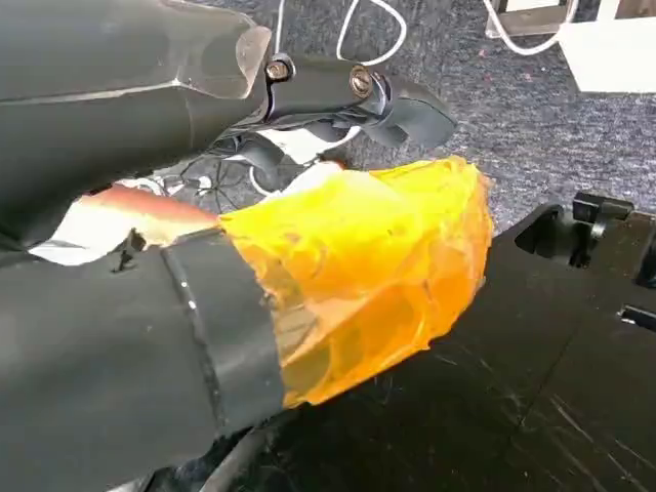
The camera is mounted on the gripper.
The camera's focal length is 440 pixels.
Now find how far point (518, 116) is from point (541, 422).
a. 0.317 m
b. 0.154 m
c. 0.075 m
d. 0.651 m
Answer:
d
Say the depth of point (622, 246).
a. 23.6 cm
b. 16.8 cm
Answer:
b
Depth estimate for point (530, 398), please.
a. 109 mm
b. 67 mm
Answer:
a
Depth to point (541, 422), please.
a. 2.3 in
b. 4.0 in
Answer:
b
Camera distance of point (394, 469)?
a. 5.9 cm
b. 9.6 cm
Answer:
b
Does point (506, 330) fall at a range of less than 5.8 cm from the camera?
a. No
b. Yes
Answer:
a
